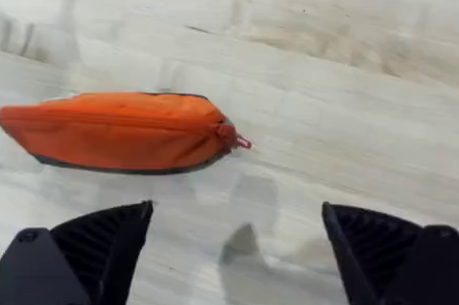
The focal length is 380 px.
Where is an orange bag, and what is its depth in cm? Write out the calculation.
Location: (126, 131)
Endpoints: (7, 132), (235, 132)
Span in the image = 235 − 7 = 228 px
Physical span ≈ 23.0 cm
Distance = focal length × physical span ÷ span in the image = 380 × 23.0 ÷ 228 = 38.3 cm
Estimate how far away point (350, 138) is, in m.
0.41
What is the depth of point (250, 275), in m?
0.40
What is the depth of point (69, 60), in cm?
47.1
